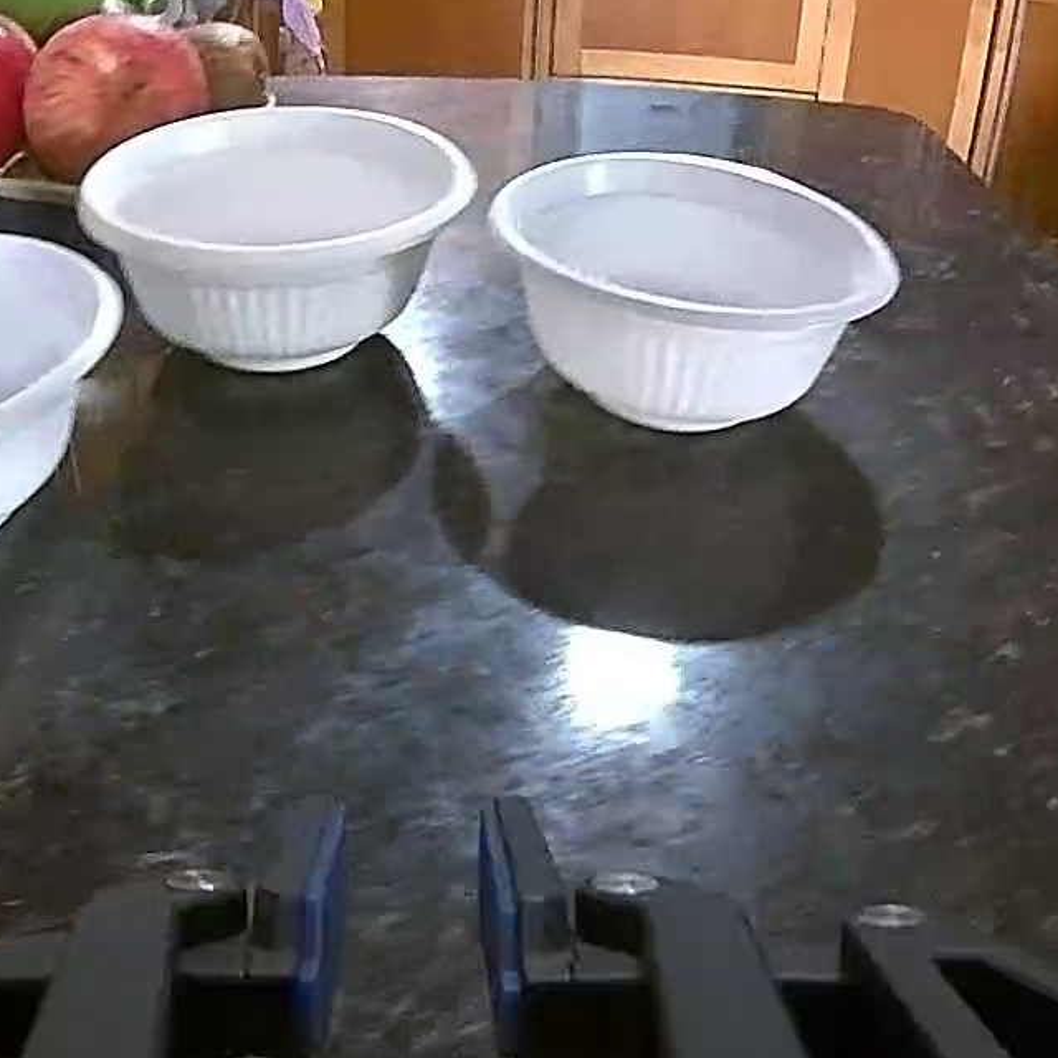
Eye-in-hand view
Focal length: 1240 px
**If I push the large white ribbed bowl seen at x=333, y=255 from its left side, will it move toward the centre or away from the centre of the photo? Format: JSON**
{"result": "toward the centre"}

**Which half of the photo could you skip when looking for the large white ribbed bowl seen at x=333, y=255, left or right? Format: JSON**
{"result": "right"}

